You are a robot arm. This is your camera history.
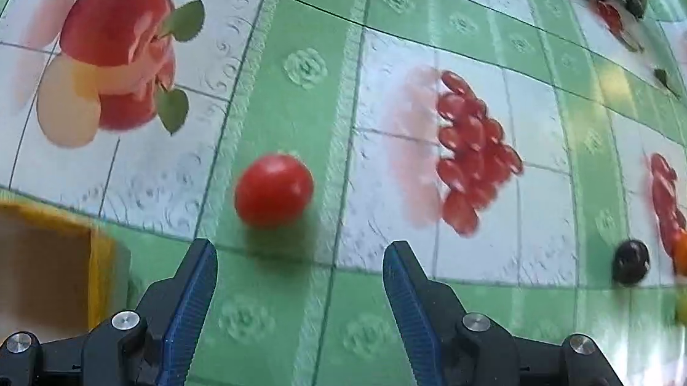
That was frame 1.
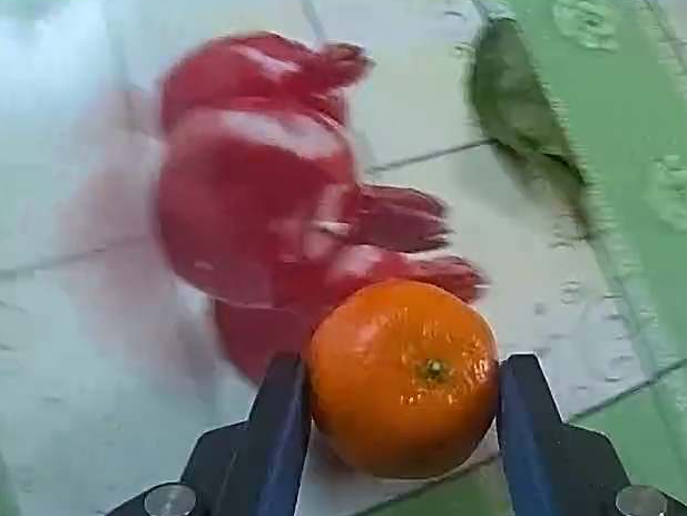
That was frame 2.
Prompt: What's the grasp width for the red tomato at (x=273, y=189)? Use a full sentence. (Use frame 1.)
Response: From the image, the width of the red tomato at (x=273, y=189) is estimated at 3.1 cm.

